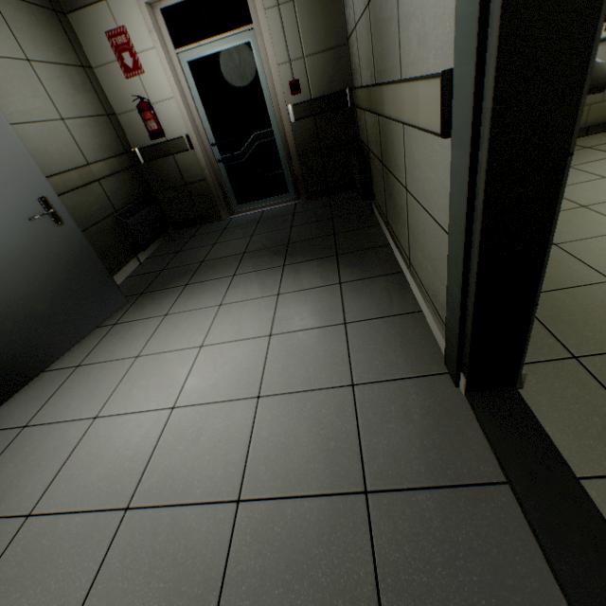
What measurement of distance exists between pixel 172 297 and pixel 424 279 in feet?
7.25

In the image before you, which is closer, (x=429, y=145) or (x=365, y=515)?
(x=365, y=515)

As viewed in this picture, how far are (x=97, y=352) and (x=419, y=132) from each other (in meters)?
2.62

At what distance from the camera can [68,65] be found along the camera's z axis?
10.8 ft

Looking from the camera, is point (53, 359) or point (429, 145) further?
point (53, 359)

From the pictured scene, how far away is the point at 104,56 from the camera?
3.60 meters

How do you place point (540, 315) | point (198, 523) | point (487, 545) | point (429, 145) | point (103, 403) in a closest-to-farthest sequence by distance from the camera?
1. point (487, 545)
2. point (198, 523)
3. point (429, 145)
4. point (540, 315)
5. point (103, 403)

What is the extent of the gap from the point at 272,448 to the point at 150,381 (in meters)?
1.03

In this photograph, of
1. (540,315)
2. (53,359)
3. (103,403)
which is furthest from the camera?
(53,359)

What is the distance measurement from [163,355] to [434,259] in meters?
1.83

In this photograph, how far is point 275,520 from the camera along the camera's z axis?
3.65 ft

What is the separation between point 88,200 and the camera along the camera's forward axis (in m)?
3.26

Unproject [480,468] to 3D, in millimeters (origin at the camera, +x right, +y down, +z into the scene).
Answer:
(640, 596, 1093)

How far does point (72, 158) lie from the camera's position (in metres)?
3.14

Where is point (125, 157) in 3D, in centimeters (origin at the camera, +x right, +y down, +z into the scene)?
(-228, -186, 389)

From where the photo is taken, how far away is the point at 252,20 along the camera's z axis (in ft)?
11.3

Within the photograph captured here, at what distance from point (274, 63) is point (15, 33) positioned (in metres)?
2.44

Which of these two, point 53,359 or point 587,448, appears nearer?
point 587,448

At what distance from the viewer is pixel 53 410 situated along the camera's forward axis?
1.91 metres

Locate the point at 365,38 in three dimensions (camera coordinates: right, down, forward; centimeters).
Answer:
(47, -197, 225)

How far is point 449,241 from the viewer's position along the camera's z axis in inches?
44.5

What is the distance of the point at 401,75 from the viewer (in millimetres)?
1512

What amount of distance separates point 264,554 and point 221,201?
4349mm
